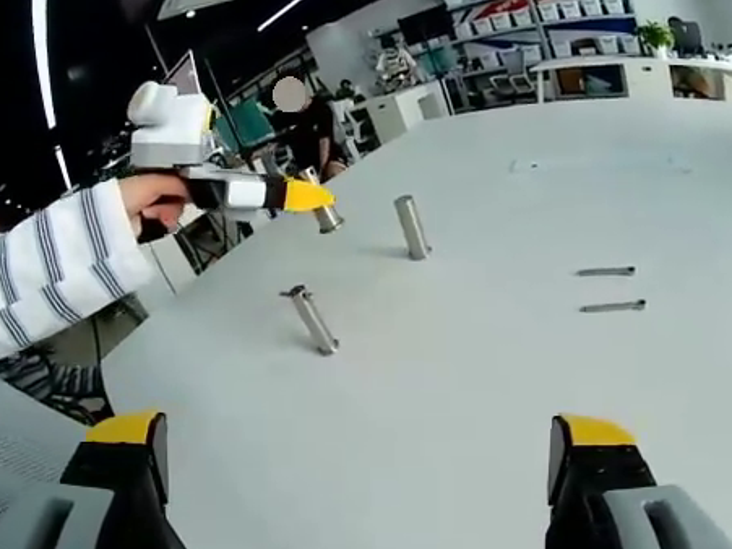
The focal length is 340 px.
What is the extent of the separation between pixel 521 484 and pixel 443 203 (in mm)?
375

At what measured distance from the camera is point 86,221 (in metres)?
0.202

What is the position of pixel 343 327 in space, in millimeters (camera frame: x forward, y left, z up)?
(299, 20, -46)

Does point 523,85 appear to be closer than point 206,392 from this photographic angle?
No

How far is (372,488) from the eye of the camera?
164mm

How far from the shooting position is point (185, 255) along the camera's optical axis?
186.2 centimetres

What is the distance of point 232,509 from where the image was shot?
16.9 cm

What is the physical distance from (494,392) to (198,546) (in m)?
0.211

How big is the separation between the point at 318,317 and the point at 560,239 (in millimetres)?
234

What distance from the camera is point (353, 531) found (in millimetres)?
143

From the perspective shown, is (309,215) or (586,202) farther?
(309,215)

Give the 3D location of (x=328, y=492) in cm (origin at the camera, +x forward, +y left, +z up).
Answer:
(16.8, 1.9, -12.5)

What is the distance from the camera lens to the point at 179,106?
22.3cm

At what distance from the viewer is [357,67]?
524.0cm

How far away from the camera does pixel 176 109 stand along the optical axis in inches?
8.73

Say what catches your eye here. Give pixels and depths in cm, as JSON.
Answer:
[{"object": "table", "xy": [450, 390], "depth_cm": 20.5}]

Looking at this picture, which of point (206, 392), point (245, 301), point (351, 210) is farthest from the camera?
point (351, 210)

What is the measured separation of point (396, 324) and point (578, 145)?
46.7cm
